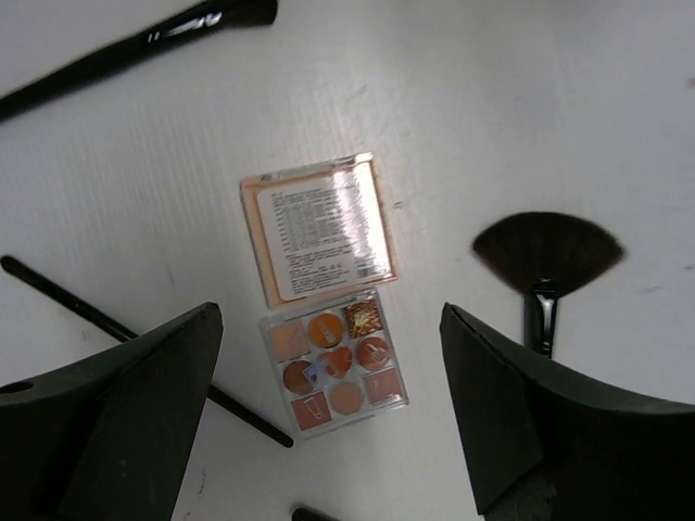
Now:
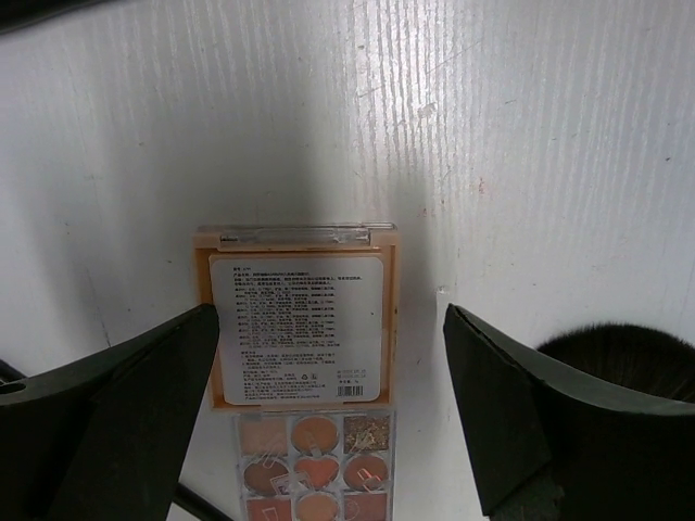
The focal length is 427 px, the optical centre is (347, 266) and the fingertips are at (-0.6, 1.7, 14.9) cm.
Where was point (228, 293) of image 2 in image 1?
[270, 214]
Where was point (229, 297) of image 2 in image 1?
[272, 217]
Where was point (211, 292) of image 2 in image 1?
[259, 215]
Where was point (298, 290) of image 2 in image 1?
[316, 202]
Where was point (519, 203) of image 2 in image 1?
[435, 139]
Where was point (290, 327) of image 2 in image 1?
[315, 230]
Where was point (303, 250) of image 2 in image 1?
[314, 173]
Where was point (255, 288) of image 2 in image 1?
[288, 206]
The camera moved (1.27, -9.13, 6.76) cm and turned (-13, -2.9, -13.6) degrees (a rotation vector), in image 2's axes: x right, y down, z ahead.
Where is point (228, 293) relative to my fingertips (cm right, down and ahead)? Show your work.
In image 1: (270, 214)
Lens distortion: small
With the camera's turn undone = (270, 214) rotated by (13, 2.9, 13.6) degrees = (315, 97)
Parallax in y = 97 - 293 = -196 px
Pixels from centre = 97 - 266 = -169 px
Depth = (focal length * move down - pixels from centre * move ahead) / parallax = (427 * (-9.13) - (-169) * 6.76) / (-196) = (-3898.51 - (-1142.44)) / (-196) = -2756.07 / (-196) = 14.1 cm
Right of the camera = (x - centre x) * depth / focal length = (228 - 347) * 14.1 / 427 = -3.9 cm
Down from the camera = (y - centre y) * depth / focal length = (293 - 266) * 14.1 / 427 = 0.9 cm
Offset = (right, down, depth) - fingertips = (-3.9, 0.9, 14.1) - (-0.6, 1.7, 14.9) = (-3.3, -0.8, -0.8) cm
Between the fingers? maybe
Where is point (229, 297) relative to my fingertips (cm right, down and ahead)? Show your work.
In image 1: (272, 217)
Lens distortion: small
With the camera's turn undone = (272, 217) rotated by (13, 2.9, 13.6) degrees = (316, 101)
Parallax in y = 101 - 297 = -196 px
Pixels from centre = 101 - 266 = -165 px
Depth = (focal length * move down - pixels from centre * move ahead) / parallax = (427 * (-9.13) - (-165) * 6.76) / (-196) = (-3898.51 - (-1115.4)) / (-196) = -2783.11 / (-196) = 14.2 cm
Right of the camera = (x - centre x) * depth / focal length = (229 - 347) * 14.2 / 427 = -3.9 cm
Down from the camera = (y - centre y) * depth / focal length = (297 - 266) * 14.2 / 427 = 1.0 cm
Offset = (right, down, depth) - fingertips = (-3.9, 1.0, 14.2) - (-0.6, 1.7, 14.9) = (-3.3, -0.7, -0.7) cm
Between the fingers? maybe
